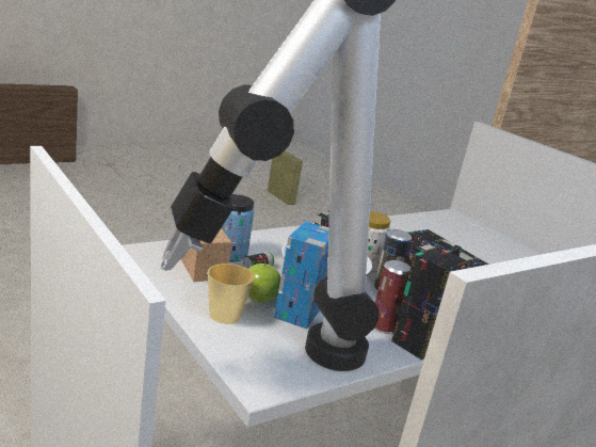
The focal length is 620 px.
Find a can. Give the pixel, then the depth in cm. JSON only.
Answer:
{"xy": [390, 294], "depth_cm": 116.1}

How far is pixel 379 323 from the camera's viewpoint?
1.188 metres

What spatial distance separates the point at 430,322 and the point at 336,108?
0.435 metres

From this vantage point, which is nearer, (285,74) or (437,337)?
(437,337)

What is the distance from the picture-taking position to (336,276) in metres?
1.010

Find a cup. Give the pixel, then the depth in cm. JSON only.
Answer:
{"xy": [228, 296], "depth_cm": 109.6}

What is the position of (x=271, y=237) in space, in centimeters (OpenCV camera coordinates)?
(-6.6, 3.4, 152.3)

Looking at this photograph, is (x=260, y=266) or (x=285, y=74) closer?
(x=285, y=74)

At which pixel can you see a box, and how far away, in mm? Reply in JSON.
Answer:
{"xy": [302, 274], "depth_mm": 1127}

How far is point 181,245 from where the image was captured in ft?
2.898

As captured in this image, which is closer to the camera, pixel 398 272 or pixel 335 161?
pixel 335 161

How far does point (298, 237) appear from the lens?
1.117 metres

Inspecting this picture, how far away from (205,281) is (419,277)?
434 millimetres

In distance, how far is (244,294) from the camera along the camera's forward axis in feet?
3.644

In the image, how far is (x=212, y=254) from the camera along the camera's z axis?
1.243 m

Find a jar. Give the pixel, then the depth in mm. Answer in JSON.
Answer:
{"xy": [239, 226], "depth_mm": 1328}

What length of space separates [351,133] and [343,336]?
342 millimetres

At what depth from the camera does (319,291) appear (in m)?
1.071

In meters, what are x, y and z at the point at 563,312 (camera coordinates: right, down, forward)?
(0.286, 0.095, 0.681)

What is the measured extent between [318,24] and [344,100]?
119 millimetres

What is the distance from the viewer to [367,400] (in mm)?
2128
